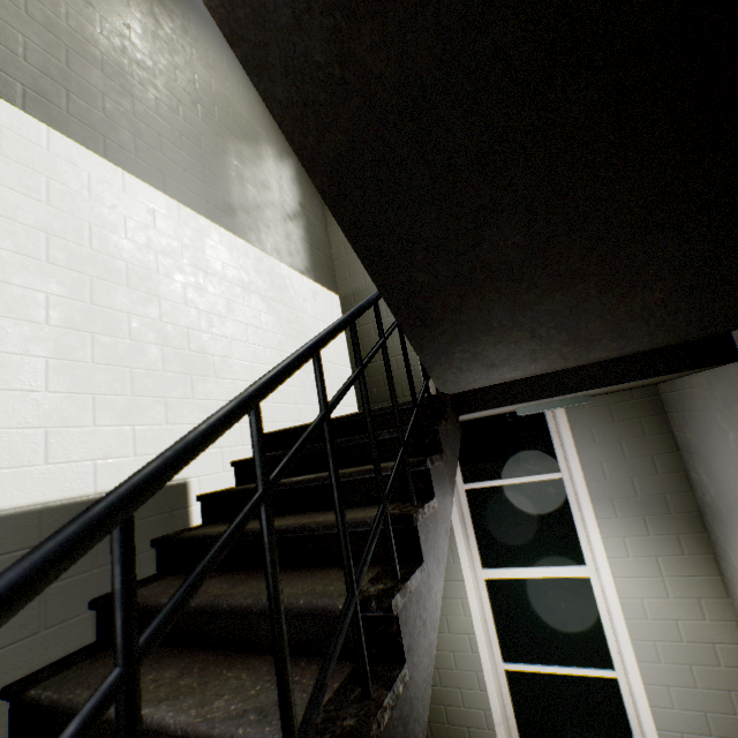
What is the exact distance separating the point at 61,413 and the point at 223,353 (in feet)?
3.73

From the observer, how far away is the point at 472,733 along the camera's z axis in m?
3.64

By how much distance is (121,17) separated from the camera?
2695 millimetres

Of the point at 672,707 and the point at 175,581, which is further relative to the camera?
the point at 672,707

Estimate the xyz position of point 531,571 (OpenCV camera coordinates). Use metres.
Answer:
(1.63, 2.04, 3.72)

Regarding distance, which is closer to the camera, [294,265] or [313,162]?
[313,162]

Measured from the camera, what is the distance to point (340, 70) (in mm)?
1062

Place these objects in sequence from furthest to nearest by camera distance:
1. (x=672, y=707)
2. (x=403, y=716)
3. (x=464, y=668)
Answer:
(x=464, y=668) → (x=672, y=707) → (x=403, y=716)

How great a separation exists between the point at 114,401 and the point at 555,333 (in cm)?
232

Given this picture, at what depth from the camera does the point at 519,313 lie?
1.72 metres

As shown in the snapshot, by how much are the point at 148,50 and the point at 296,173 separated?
1982 millimetres

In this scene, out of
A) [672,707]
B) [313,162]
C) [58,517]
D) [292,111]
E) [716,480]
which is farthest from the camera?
[672,707]

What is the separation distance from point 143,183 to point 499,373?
8.66ft

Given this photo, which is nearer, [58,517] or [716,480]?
[58,517]

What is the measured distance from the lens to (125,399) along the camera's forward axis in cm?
204

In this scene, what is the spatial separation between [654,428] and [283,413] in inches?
130

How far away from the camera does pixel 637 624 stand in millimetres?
3197

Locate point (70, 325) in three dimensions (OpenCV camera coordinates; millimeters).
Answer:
(-1523, -221, 1886)

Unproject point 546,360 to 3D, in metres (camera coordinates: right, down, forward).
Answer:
(0.94, -0.05, 1.96)

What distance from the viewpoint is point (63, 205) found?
200cm

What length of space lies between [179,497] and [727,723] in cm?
448

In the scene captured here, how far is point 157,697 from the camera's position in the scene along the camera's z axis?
1.12 meters

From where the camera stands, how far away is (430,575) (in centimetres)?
140
